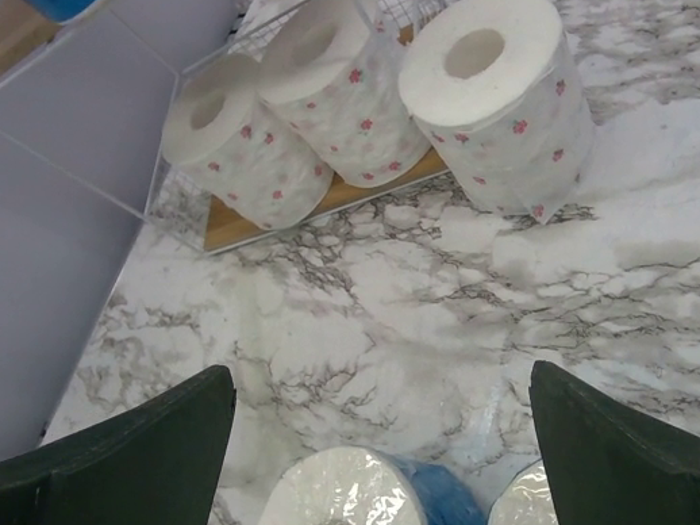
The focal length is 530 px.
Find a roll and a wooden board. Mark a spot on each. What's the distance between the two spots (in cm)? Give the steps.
Roll: at (330, 68), depth: about 37.7 cm
Wooden board: at (16, 30), depth: about 36.0 cm
Difference across the image: about 21.4 cm
Depth difference = 37.7 - 36.0 = 1.7 cm
Straight-line distance = sqrt(difference across the image^2 + depth difference^2) = sqrt(21.4^2 + 1.7^2) = 21.5 cm
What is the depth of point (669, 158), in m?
0.368
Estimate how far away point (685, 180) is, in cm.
35.7
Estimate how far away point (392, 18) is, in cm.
57.4
